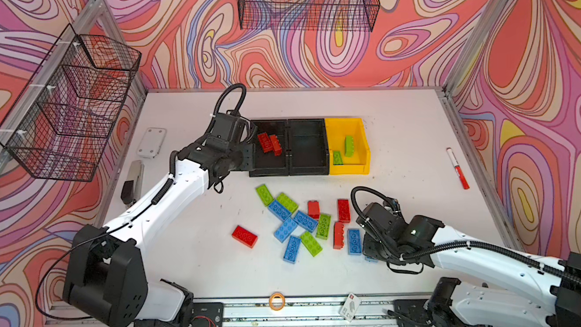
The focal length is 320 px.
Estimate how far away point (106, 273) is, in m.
0.41
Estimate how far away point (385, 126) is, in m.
1.13
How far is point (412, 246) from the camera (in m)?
0.59
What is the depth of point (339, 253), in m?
0.85
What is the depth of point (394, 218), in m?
0.66
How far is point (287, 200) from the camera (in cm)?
93.3
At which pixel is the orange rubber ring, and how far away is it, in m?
(276, 294), 0.771 m
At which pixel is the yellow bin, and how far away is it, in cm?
(337, 134), 111.2 cm
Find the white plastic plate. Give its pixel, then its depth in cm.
(153, 139), 107.3 cm
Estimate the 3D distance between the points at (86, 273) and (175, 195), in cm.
14.9
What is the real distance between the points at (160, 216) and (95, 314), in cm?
14.0
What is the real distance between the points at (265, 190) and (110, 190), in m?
0.50
